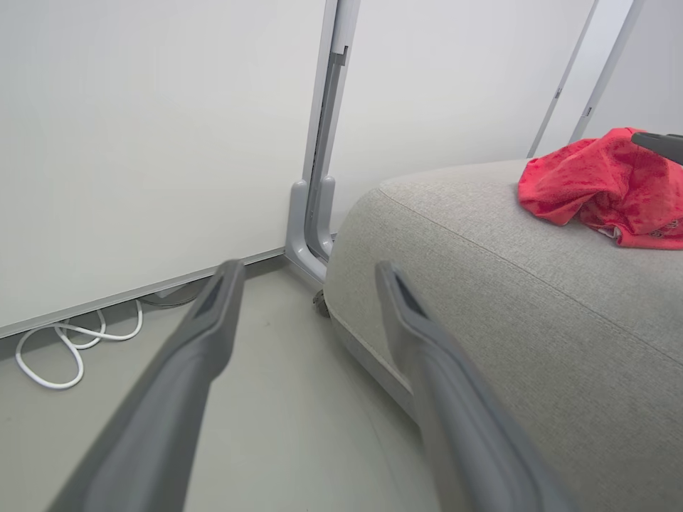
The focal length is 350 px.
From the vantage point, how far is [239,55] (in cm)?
51.4

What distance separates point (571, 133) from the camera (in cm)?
128.1

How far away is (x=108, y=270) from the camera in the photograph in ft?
1.787

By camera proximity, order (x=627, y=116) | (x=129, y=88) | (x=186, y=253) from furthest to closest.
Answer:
(x=627, y=116), (x=186, y=253), (x=129, y=88)

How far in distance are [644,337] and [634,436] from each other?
0.081m

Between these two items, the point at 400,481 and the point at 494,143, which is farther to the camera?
the point at 494,143

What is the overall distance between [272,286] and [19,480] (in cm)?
51.1

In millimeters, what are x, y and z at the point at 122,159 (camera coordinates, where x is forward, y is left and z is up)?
(475, 317, 140)

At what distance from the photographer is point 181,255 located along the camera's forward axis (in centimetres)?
62.4

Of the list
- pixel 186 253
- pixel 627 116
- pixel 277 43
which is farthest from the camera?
pixel 627 116

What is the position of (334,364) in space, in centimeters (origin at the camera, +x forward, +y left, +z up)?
(64.1, 1.4, -19.8)

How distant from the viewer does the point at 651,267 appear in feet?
1.149

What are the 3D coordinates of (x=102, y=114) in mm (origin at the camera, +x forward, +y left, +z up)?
(432, 319, 189)

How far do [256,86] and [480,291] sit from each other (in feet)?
1.528

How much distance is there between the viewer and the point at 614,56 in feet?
3.693

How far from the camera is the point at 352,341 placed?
1.869ft

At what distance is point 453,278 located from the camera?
1.301 ft

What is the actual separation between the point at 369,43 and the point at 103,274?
2.102 ft

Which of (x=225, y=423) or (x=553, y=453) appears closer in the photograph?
(x=553, y=453)

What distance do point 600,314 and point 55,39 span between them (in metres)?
0.638

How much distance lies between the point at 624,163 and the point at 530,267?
160 mm

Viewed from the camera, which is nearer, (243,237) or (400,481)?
(400,481)

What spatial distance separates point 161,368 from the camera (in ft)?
0.221
